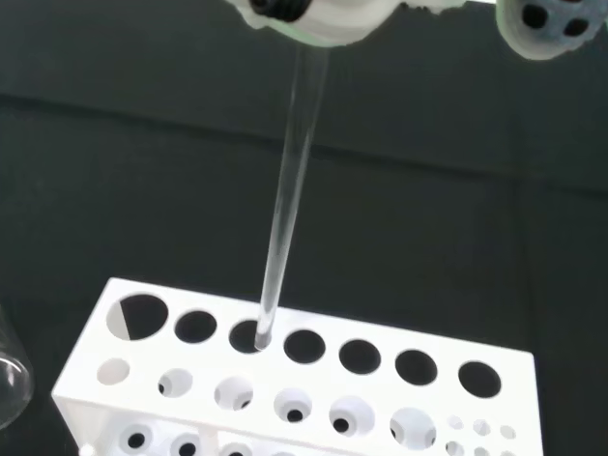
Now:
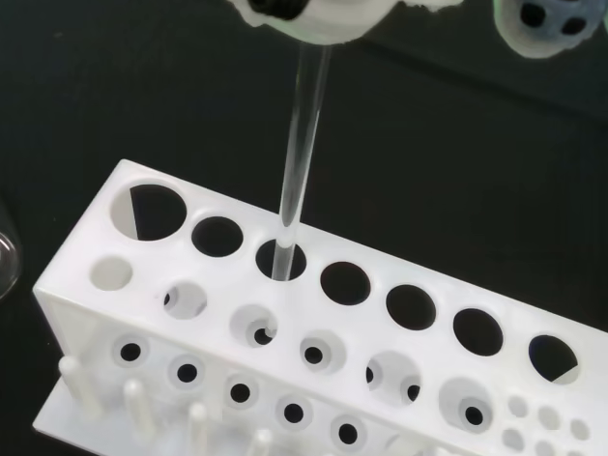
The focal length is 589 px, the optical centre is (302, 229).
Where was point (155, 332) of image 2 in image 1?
[152, 413]
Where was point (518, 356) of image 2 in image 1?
[450, 381]
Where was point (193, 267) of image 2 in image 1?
[178, 354]
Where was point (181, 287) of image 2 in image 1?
[171, 375]
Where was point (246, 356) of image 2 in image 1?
[229, 419]
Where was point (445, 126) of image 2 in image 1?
[379, 201]
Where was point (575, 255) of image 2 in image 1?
[506, 292]
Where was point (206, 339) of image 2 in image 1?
[196, 411]
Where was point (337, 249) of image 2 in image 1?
[294, 320]
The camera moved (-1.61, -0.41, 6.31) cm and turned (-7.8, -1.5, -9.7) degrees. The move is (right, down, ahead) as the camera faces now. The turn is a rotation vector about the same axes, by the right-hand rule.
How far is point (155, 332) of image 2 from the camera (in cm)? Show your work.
In image 1: (152, 413)
Lens distortion: small
With the camera's turn undone = (152, 413) rotated by (7.8, 1.5, 9.7) degrees = (151, 302)
Disparity in y = 302 - 332 = -30 px
Pixels from centre = 302 - 229 = 73 px
Depth = (focal length * move down - pixels from centre * move ahead) / disparity = (589 * (-0.41) - 73 * 6.31) / (-30) = (-241.49 - 460.63) / (-30) = -702.12 / (-30) = 23.4 cm
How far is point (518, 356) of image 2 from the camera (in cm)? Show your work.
In image 1: (450, 381)
Lens distortion: small
With the camera's turn undone = (450, 381) rotated by (7.8, 1.5, 9.7) degrees = (442, 322)
Disparity in x = 442 - 518 = -76 px
Pixels from centre = 442 - 302 = 140 px
Depth = (focal length * move right - pixels from centre * move ahead) / disparity = (589 * (-1.61) - 140 * 6.31) / (-76) = (-948.29 - 883.4) / (-76) = -1831.69 / (-76) = 24.1 cm
